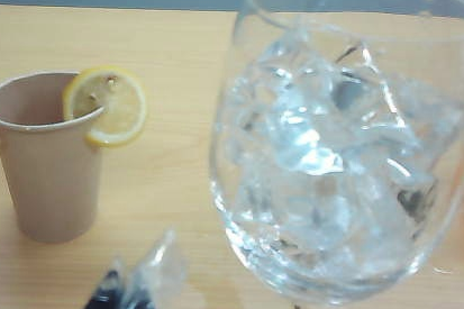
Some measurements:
Input: left or right to line up w/ the paper cup @ (48, 160)?
Output: left
Input: How far are the tips of the gripper jaws from the lemon slice @ (109, 105)? Give it in cm.
Output: 21.0
Input: Work out how far the paper cup @ (48, 160) is from the camera's viewpoint. Give it in cm.
Output: 29.2
